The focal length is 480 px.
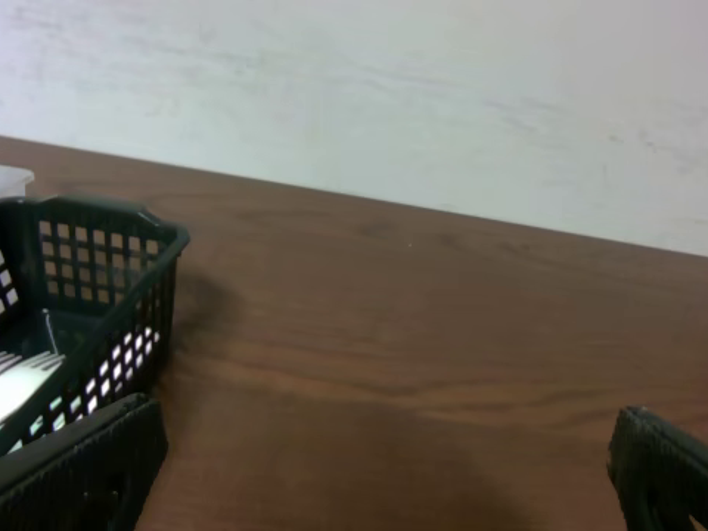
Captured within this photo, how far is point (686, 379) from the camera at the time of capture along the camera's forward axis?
392 millimetres

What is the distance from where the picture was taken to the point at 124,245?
1.065ft

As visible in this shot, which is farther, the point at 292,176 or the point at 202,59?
the point at 292,176

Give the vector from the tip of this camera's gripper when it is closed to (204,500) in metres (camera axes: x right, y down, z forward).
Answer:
(-0.084, 0.089, 0.161)

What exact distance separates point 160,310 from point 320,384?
116mm

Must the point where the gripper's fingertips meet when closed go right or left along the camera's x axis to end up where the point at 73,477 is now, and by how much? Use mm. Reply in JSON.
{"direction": "left", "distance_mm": 47}

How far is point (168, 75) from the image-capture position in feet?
1.793

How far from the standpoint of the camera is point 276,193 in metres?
0.592

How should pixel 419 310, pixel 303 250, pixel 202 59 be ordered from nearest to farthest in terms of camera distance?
pixel 419 310 < pixel 303 250 < pixel 202 59

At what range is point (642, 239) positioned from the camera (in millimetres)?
610

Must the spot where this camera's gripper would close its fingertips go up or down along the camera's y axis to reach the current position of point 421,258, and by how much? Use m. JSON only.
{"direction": "up", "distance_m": 0.041}

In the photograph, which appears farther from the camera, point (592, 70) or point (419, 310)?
point (592, 70)

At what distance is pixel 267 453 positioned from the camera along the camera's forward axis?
28.5cm

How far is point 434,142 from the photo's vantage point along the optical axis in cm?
56.3

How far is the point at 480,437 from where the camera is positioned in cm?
31.4

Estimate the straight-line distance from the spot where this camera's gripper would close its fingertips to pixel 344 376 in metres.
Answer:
0.255

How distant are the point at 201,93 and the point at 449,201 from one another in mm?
319

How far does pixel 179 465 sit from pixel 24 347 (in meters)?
0.141

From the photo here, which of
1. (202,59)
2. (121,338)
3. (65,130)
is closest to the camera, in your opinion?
(121,338)

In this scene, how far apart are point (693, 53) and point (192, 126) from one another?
56.9 cm

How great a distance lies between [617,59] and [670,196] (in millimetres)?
192

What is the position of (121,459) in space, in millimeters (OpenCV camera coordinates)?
(-40, 34, 86)

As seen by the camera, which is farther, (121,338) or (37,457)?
(121,338)

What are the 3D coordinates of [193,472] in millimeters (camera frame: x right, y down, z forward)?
(-87, 114, 268)

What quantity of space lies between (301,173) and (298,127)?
0.057 m

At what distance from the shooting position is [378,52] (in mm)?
515

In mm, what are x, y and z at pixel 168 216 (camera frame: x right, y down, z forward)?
(-191, -51, 508)
